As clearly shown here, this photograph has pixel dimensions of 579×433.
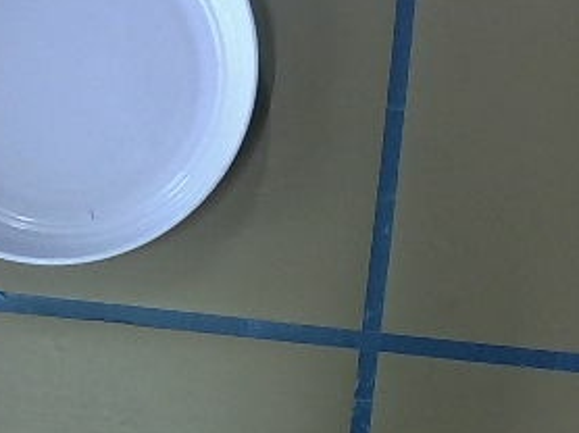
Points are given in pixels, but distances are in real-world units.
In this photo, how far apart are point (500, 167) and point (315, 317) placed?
0.123m

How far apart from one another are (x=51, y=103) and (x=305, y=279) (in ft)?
0.513

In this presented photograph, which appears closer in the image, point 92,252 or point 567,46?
point 92,252

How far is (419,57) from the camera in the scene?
0.503 m

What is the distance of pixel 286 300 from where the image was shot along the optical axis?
49.0 cm

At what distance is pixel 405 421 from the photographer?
1.586 feet

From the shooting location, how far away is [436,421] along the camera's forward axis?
483mm

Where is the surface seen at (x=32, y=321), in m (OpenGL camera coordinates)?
(-0.130, -0.053, -0.489)

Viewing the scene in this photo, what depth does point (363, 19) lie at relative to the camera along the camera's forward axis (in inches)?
19.89

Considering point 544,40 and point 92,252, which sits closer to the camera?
point 92,252

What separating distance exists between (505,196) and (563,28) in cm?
9.3

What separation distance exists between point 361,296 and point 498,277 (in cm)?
7.1

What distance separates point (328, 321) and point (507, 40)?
0.172 meters

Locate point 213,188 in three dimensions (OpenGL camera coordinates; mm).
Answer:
(-37, 13, -473)

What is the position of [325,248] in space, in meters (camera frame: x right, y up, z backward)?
(0.019, -0.017, -0.493)

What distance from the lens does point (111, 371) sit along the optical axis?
1.594ft

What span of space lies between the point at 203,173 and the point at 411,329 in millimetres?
131

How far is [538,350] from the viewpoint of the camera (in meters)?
0.487

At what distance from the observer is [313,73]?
502 millimetres

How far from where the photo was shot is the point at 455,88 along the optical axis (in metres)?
0.502
